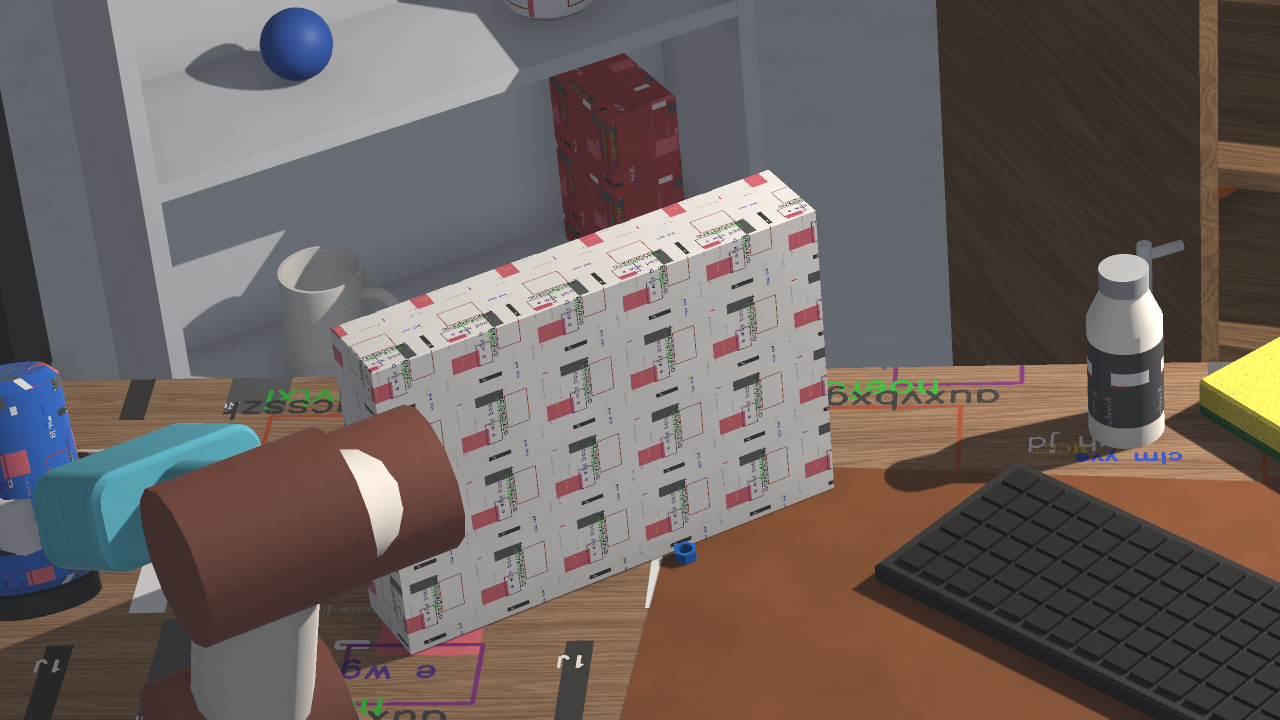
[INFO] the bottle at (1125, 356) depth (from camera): 2.5m.
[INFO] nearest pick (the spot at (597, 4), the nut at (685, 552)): The nut at (685, 552).
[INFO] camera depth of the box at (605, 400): 2.5m.
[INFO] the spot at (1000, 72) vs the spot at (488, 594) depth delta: 0.8m.
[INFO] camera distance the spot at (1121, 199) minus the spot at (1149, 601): 0.7m.
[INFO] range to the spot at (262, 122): 3.3m.
